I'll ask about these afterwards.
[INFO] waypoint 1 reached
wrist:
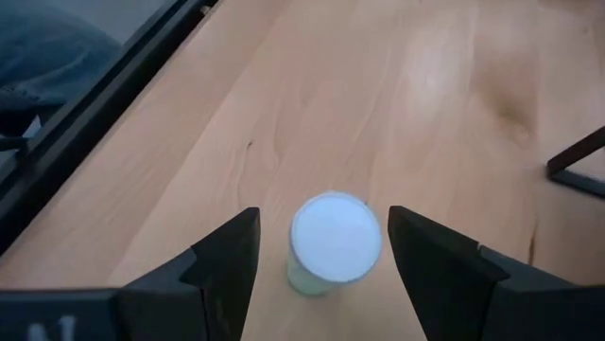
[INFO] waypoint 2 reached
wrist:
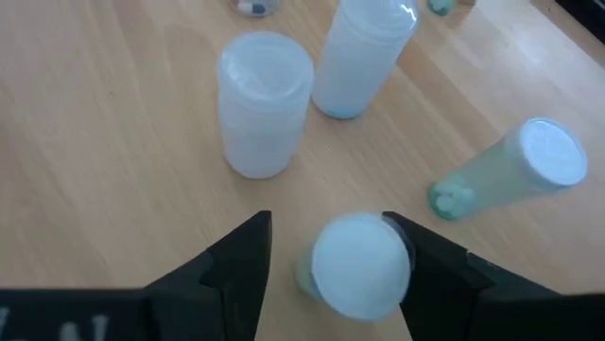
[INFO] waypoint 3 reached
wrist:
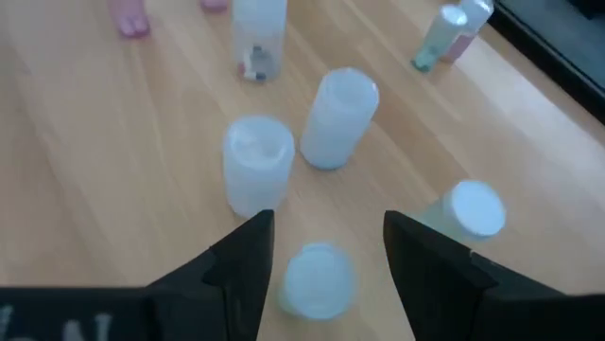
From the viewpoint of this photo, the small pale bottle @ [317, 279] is 4.5 inches away.
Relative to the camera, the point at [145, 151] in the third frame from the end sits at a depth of 6.5 inches.
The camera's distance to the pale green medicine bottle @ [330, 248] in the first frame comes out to 3.4 inches.
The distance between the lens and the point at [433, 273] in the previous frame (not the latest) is 3.0 inches.
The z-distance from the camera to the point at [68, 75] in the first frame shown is 17.4 inches.
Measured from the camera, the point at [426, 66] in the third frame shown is 12.7 inches away.
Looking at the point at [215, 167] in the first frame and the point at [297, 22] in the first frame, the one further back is the point at [297, 22] in the first frame.
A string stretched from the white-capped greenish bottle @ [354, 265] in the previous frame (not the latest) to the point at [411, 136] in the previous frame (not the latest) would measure 4.5 inches.
